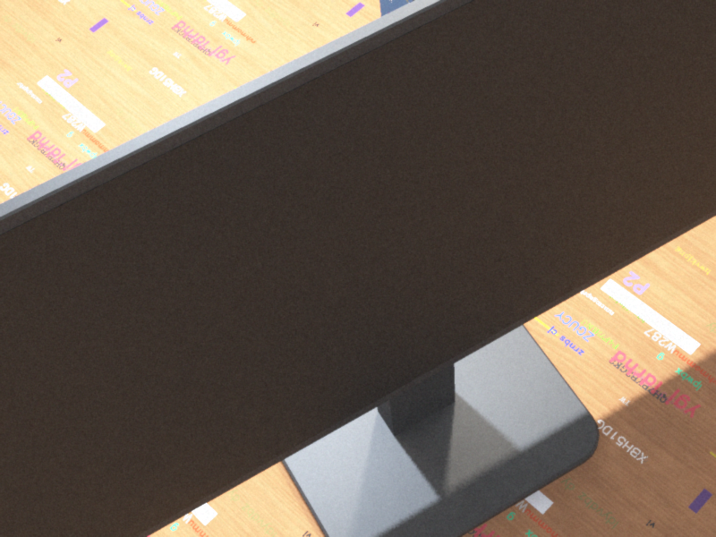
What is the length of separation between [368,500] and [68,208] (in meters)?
0.450

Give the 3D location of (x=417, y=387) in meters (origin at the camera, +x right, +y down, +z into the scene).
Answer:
(0.043, 0.086, 0.860)

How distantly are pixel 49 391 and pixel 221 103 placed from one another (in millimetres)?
188

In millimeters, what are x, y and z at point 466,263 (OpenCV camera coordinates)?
(67, -3, 730)

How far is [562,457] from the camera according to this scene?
88.9 centimetres

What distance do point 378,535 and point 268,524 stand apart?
8.4 centimetres

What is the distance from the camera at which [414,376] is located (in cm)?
81.8

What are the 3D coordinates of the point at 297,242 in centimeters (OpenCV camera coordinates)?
(-3.1, -1.4, 61.3)

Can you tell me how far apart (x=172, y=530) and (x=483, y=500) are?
0.769 ft

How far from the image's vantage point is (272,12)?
3.795 ft

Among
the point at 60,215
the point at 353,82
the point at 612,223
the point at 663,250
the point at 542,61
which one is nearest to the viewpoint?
the point at 60,215

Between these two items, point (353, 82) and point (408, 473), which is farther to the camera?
point (408, 473)

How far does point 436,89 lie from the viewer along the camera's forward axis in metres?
0.575

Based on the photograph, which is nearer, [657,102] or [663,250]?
[657,102]

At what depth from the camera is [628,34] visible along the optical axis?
62.8cm

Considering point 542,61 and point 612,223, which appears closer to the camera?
point 542,61

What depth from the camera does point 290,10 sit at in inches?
45.51

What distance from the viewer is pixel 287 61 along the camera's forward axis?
1123mm

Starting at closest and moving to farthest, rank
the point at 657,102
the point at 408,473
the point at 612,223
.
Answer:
the point at 657,102 → the point at 612,223 → the point at 408,473

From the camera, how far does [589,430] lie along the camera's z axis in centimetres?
89.8

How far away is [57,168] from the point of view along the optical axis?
107.9 centimetres

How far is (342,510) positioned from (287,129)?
0.421m

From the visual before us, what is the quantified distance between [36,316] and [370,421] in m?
0.414
